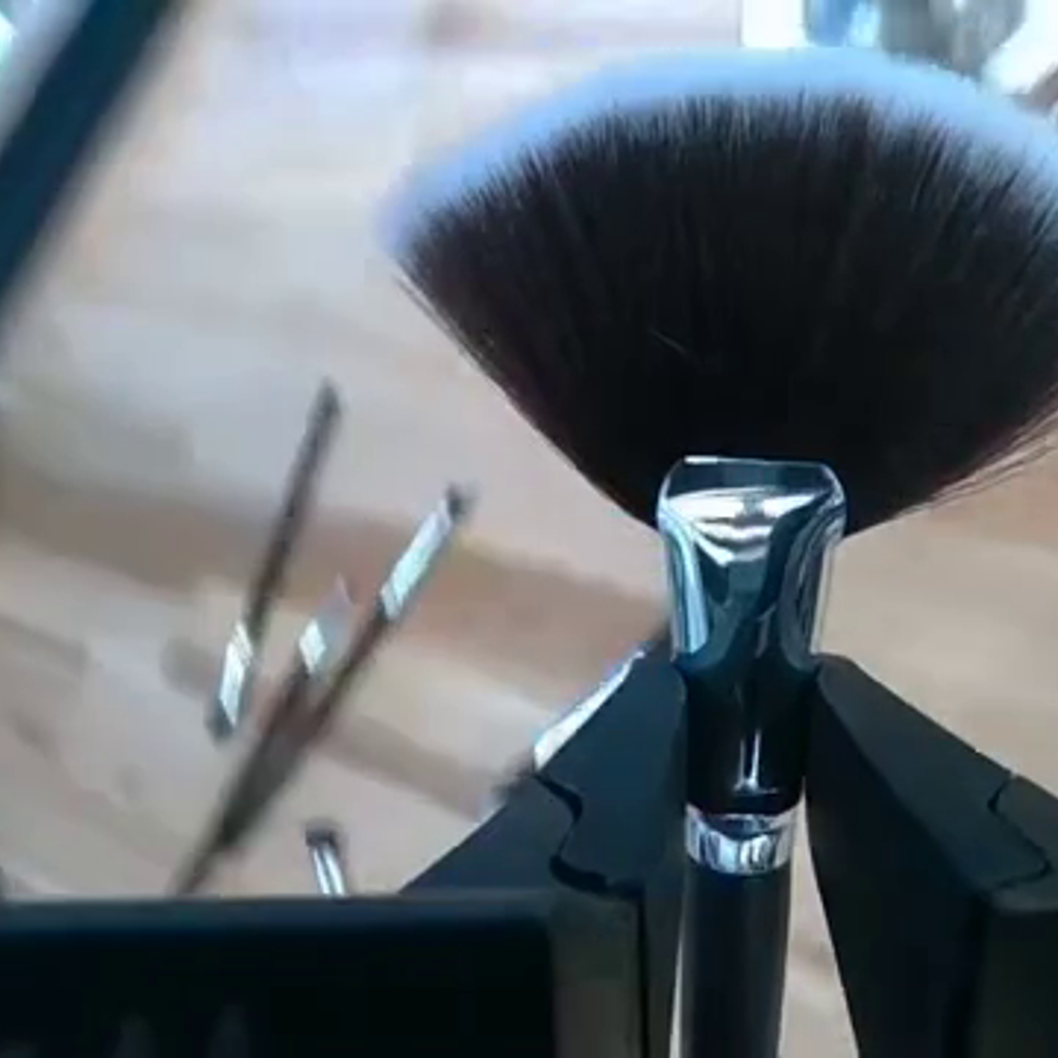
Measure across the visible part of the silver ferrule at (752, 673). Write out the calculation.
True span ~ 3.5 cm
Edge pixels: (752, 462), (752, 812)
Apparent span = 812 - 462 = 350 px
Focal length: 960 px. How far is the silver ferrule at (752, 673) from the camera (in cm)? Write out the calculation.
Depth = focal length * true span / apparent span = 960 * 3.5 / 350 = 9.6 cm
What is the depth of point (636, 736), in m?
0.08
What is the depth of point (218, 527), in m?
0.39
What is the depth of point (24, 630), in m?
0.41
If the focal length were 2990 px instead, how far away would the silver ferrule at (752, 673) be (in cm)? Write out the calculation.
Depth = focal length * true span / apparent span = 2990 * 3.5 / 350 = 29.9 cm
